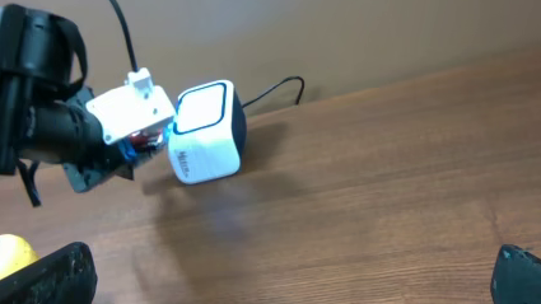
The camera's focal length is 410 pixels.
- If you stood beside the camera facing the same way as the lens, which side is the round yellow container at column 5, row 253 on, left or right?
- Left.
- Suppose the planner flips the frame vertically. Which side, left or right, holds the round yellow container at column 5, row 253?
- Left.
